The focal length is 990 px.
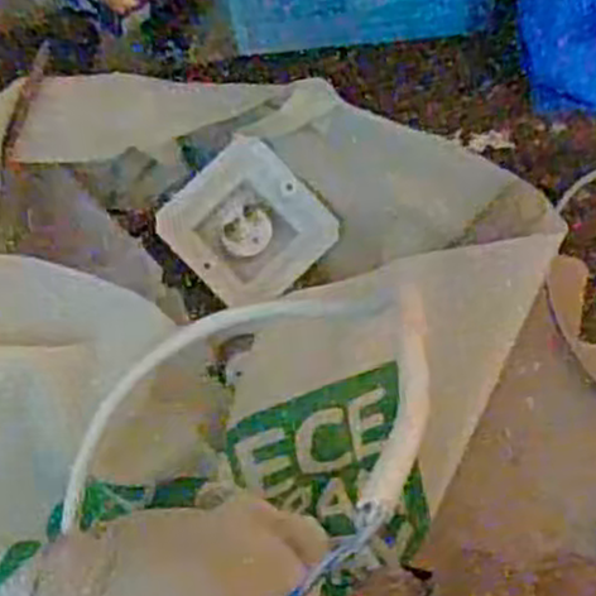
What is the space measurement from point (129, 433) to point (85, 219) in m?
0.137

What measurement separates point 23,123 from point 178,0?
136 mm

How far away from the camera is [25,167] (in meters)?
0.571

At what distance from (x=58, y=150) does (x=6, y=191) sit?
4.0cm

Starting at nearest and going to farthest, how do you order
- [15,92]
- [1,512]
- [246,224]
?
[1,512] → [15,92] → [246,224]

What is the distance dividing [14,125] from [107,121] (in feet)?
0.180

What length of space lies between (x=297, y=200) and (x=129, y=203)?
103 mm

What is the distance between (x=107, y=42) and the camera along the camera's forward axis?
613 millimetres

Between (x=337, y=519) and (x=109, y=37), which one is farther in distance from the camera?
(x=109, y=37)

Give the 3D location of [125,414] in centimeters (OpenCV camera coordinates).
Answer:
(-9.4, 6.4, 53.6)

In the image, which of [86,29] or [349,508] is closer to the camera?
[349,508]

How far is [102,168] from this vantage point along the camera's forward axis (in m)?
0.598

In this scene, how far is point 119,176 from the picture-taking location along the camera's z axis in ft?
1.980

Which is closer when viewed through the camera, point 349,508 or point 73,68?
point 349,508

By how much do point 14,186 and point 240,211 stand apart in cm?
13.8

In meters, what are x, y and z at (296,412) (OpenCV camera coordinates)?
(-0.001, 0.063, 0.535)

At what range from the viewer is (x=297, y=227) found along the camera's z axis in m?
0.627

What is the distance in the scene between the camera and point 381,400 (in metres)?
0.540

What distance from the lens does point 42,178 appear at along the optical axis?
578mm

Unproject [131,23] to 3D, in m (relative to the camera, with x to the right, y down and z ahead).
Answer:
(-0.101, -0.166, 0.622)

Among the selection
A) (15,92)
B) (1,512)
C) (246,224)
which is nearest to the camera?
(1,512)

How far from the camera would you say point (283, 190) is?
623 millimetres

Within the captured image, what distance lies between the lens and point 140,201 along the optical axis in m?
0.611
